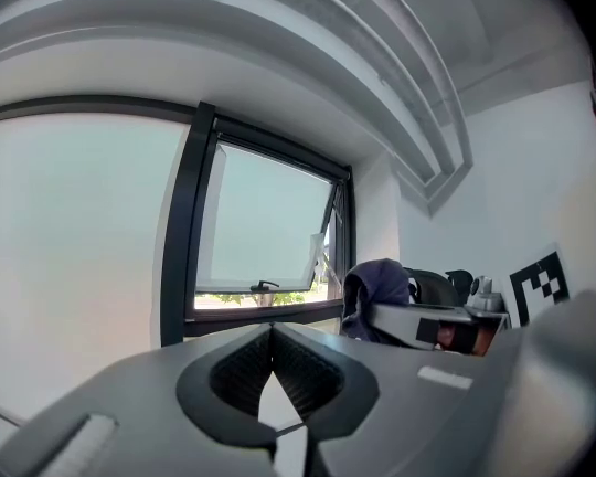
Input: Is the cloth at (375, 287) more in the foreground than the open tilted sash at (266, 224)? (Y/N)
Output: Y
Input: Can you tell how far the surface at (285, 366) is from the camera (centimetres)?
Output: about 8.6cm
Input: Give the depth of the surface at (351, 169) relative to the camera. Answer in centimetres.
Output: about 106.9cm
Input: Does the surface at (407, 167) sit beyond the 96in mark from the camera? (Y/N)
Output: N
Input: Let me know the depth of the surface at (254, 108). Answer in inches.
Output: about 24.0in
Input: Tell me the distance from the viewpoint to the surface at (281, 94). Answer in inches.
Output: about 21.7in
